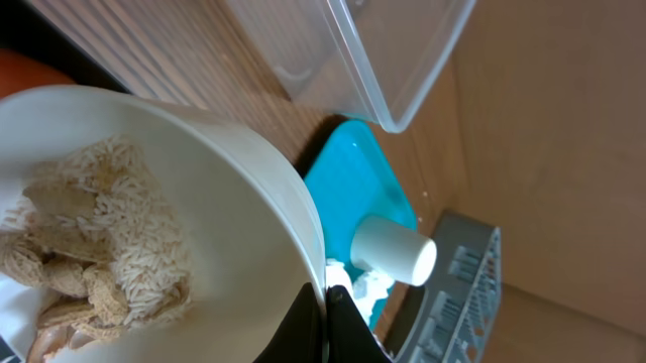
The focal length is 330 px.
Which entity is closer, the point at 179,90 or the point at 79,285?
the point at 79,285

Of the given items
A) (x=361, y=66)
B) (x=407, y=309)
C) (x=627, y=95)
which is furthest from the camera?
(x=407, y=309)

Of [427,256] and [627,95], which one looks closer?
[427,256]

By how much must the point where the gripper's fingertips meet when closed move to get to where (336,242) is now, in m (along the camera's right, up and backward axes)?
(0.016, -0.035, -0.282)

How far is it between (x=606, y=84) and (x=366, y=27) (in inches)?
13.91

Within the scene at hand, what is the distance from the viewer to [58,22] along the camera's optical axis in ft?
0.499

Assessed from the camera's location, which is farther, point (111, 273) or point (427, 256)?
point (427, 256)

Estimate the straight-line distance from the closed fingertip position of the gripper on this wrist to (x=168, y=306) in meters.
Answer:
0.074

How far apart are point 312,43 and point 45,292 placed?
243mm

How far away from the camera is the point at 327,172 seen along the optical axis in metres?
0.332

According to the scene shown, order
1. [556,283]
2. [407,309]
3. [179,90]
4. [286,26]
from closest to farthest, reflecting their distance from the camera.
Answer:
1. [179,90]
2. [286,26]
3. [407,309]
4. [556,283]

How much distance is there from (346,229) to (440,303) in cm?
31.9

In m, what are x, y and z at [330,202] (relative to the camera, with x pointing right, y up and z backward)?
(0.007, -0.021, -0.349)

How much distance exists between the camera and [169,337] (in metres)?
0.131

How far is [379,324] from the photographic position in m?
0.551

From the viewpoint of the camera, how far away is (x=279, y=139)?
0.907 ft

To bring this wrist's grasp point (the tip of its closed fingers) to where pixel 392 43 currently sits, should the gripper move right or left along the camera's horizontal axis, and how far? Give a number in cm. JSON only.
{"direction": "right", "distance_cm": 6.0}

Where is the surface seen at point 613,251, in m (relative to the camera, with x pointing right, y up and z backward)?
(0.628, -0.150, -0.704)

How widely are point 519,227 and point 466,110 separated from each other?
1.305ft

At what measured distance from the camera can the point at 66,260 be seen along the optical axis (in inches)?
4.74

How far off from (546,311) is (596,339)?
143 mm

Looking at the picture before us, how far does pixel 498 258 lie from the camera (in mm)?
741

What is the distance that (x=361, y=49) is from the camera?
169mm

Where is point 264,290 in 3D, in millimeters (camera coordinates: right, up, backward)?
(-24, -43, -131)

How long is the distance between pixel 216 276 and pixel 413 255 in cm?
27.5

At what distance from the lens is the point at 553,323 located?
1.107 meters

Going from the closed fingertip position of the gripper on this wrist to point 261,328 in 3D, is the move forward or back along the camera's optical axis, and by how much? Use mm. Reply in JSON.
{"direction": "forward", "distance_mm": 34}
